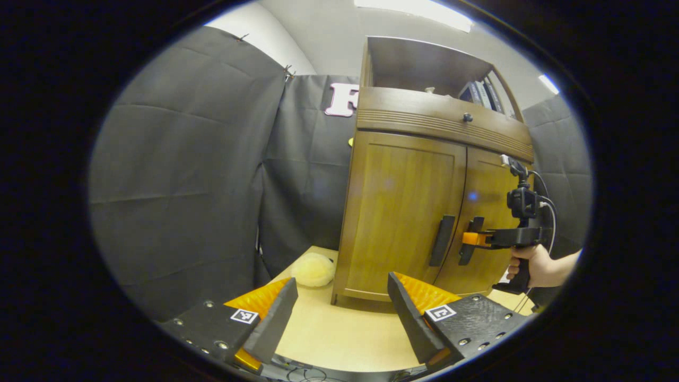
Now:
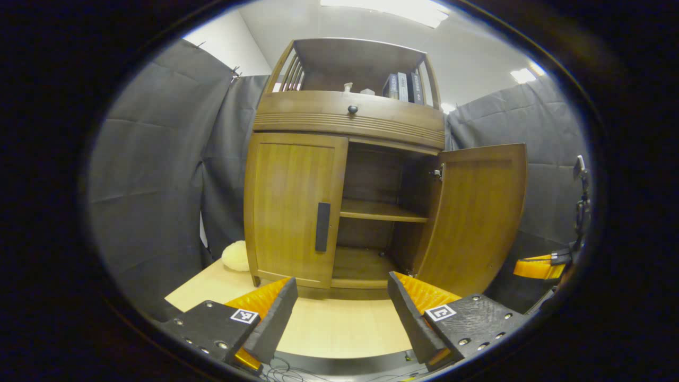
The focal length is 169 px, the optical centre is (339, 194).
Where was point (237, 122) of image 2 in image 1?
[301, 122]
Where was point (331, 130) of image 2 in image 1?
[449, 137]
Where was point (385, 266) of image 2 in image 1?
hidden
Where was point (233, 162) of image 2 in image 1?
[300, 166]
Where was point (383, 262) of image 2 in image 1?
hidden
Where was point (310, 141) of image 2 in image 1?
[427, 145]
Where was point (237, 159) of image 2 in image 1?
[305, 164]
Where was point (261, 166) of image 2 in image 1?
[367, 170]
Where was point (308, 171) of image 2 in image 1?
[426, 180]
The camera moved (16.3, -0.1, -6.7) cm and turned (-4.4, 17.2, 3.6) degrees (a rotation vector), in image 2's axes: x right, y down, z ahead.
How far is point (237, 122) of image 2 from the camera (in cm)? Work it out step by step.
Match in image 1: (301, 122)
Lens distortion: too large to triangulate
Depth by eye: about 96.6 cm
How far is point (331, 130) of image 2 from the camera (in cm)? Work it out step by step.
Match in image 1: (449, 137)
Lens distortion: too large to triangulate
Depth by eye: about 43.4 cm
